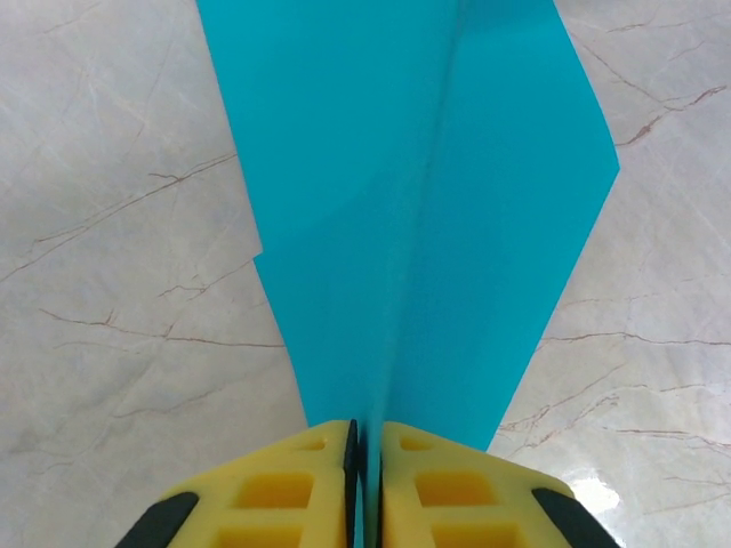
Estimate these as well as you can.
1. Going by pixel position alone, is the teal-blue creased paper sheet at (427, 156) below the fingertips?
No.
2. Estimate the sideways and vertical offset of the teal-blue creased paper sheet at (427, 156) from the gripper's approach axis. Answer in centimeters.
Aligning the claw with the teal-blue creased paper sheet at (427, 156) in the gripper's frame takes 1.7cm right and 4.9cm up.
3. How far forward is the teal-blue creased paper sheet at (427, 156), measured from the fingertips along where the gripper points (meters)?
0.050m or so.
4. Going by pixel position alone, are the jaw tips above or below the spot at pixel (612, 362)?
The jaw tips appear below the spot at pixel (612, 362) in the image.
